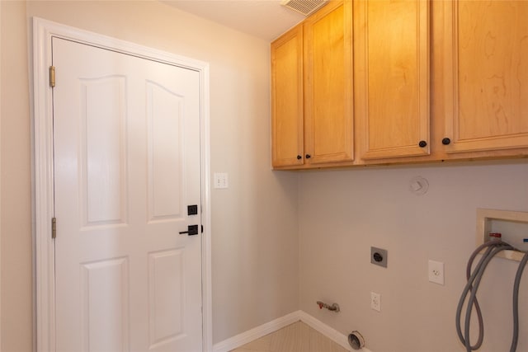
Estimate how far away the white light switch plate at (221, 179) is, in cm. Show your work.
Edges: (220, 172), (220, 188)
Real span ≈ 12.2 cm
Span in the image = 188 − 172 = 16 px
Focal length ≈ 250 px
Distance = focal length × real span ÷ span in the image = 250 × 12.2 ÷ 16 = 190.6 cm
